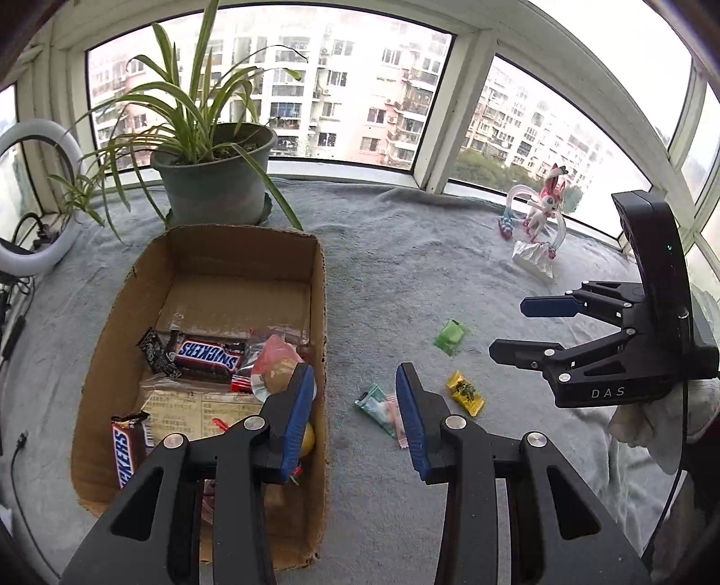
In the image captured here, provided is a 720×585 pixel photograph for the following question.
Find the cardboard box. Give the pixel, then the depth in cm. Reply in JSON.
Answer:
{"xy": [321, 315], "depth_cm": 20.2}

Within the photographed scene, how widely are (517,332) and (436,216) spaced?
23.3cm

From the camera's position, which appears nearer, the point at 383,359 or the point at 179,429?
the point at 179,429

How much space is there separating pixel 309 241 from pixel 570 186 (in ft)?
2.274

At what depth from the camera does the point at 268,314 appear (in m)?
0.254

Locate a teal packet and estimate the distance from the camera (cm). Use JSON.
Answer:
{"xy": [375, 407], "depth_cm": 21.7}

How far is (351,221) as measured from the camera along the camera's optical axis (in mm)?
380

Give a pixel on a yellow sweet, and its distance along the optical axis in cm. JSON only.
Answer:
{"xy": [465, 393], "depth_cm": 23.4}

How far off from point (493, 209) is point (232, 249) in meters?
0.493

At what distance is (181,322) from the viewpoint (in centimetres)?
22.5

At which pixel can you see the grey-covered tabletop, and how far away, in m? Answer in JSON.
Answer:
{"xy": [405, 252], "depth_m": 0.358}

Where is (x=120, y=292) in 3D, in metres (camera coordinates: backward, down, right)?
(-0.166, -0.005, -0.193)

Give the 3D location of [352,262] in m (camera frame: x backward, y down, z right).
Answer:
(-0.327, -0.043, -0.003)

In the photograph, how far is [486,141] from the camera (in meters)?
0.428

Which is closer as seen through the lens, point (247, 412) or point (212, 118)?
point (247, 412)

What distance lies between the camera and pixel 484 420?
0.745ft

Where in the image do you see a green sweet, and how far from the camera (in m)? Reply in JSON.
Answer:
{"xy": [451, 336], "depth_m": 0.279}

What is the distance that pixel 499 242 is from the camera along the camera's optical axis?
433 millimetres

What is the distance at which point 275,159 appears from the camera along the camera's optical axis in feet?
1.386

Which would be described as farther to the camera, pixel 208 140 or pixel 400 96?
pixel 400 96

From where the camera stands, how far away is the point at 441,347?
0.893 feet

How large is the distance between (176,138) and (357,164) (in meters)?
0.317
